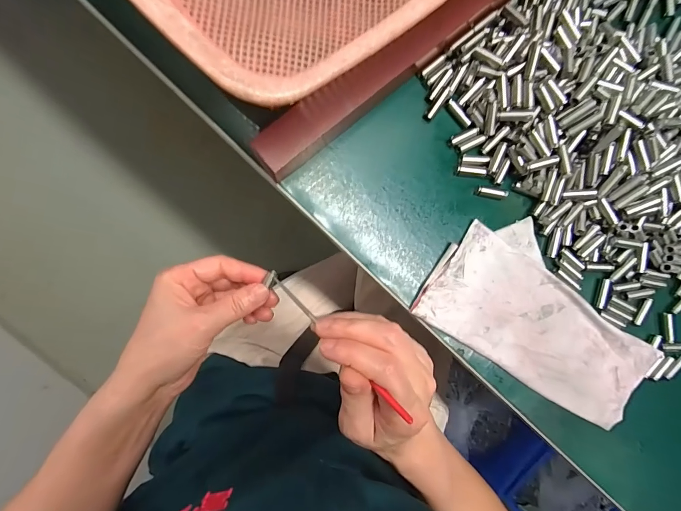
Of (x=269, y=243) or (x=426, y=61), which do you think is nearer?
(x=426, y=61)

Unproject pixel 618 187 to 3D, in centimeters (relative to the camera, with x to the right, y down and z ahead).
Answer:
(21.3, -5.2, 27.2)

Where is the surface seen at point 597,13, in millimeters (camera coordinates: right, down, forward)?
(211, -198, 291)

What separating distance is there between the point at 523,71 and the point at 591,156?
82 millimetres

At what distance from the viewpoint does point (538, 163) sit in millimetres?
266

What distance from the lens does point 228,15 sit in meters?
0.25

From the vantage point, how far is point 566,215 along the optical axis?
28.1cm

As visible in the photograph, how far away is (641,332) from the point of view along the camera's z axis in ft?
0.98

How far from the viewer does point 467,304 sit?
27.8 centimetres

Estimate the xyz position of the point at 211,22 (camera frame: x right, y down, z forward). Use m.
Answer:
(-0.090, -0.162, 0.246)

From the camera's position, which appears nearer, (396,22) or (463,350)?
(396,22)

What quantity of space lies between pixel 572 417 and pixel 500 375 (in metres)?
0.07

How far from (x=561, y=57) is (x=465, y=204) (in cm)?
12.7

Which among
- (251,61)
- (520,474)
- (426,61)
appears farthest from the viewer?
(520,474)

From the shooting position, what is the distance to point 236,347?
0.43 meters

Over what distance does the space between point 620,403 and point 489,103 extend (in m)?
0.26

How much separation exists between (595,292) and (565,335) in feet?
0.15

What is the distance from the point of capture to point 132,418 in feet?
0.78

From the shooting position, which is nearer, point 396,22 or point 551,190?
point 396,22

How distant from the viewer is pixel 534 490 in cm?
100.9

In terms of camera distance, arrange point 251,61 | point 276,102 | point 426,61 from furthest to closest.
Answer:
point 426,61 → point 251,61 → point 276,102

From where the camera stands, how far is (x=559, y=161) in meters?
0.27

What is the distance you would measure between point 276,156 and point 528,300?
0.22 metres
